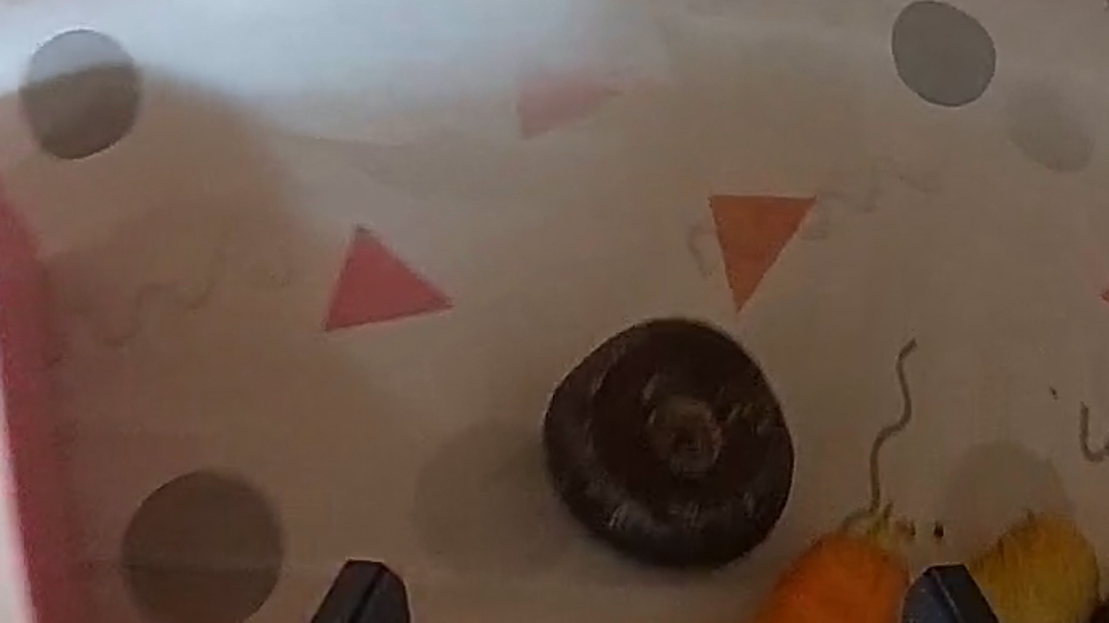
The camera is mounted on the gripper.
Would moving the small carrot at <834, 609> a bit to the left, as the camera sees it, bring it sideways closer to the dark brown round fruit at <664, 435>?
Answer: yes
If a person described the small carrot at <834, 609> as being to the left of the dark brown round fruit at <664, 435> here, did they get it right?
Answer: no
